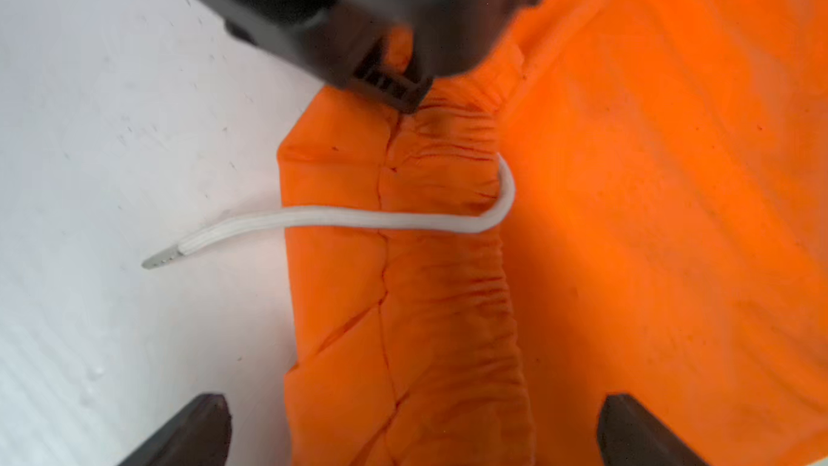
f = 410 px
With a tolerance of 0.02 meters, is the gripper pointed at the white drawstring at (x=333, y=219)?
No.

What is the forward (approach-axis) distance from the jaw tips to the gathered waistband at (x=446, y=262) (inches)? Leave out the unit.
2.1

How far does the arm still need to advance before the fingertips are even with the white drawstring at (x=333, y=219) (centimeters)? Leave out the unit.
5.8

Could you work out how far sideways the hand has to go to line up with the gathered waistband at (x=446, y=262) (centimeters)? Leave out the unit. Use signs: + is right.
1.1

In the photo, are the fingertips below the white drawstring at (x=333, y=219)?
Yes.

